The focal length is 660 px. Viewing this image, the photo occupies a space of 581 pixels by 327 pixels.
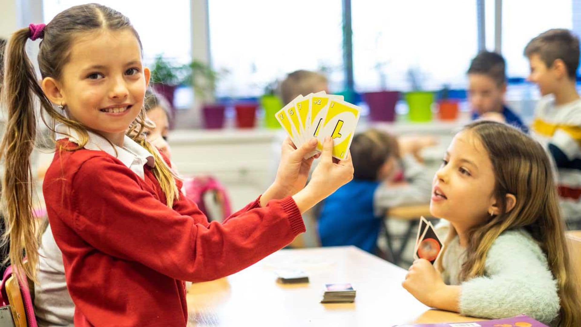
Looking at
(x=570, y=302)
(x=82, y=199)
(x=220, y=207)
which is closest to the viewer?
(x=82, y=199)

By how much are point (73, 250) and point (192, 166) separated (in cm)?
361

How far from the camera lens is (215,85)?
17.4 feet

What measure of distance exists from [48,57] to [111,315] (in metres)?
0.55

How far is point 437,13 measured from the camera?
555cm

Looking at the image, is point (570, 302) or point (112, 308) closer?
point (112, 308)

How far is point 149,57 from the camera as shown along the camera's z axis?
4.99 m

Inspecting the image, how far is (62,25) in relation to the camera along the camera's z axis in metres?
1.36

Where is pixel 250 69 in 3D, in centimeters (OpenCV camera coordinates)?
(-32, -76, 532)

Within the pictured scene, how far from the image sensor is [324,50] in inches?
214

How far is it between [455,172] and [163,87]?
326cm

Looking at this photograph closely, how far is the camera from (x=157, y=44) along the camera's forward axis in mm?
5102

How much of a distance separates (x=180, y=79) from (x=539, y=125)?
277 centimetres

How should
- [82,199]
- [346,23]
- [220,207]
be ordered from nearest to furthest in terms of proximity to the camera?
[82,199]
[220,207]
[346,23]

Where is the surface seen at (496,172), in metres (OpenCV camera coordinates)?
(0.57, 0.03, 1.83)

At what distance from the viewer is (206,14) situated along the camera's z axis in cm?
523

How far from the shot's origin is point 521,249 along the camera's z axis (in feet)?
5.56

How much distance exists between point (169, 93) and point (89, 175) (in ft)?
12.4

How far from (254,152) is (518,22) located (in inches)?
100.0

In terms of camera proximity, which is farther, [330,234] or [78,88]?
[330,234]

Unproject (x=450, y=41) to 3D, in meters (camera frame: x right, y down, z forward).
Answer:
(1.36, -1.03, 5.60)

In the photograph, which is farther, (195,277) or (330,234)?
(330,234)

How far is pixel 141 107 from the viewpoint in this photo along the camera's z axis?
1.44 m
